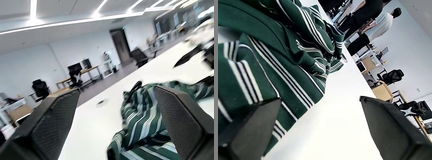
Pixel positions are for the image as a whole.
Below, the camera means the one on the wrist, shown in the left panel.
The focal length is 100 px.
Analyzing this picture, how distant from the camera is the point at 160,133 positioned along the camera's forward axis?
20.2cm

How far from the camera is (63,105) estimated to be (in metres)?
0.072

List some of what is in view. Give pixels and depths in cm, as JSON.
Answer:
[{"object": "striped cloth", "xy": [147, 113], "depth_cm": 25.1}]

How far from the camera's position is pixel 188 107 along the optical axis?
60 millimetres

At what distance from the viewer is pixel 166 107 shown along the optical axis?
8.0cm

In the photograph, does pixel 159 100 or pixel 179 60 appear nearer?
pixel 159 100

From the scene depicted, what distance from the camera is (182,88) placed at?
29.0cm

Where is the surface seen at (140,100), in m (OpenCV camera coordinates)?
(0.092, 0.046, 0.315)

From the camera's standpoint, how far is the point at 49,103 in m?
0.064

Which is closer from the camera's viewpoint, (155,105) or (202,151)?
(202,151)

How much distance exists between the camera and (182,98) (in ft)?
0.217

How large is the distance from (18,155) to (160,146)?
20.3cm

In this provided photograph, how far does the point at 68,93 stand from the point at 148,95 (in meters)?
0.268

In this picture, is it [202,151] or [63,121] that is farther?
[63,121]

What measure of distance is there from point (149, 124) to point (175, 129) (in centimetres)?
16.2

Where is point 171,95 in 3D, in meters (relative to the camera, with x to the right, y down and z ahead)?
(0.044, 0.008, 0.073)

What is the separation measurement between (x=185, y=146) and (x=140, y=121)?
18.0 centimetres

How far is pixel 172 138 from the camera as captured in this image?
0.239ft
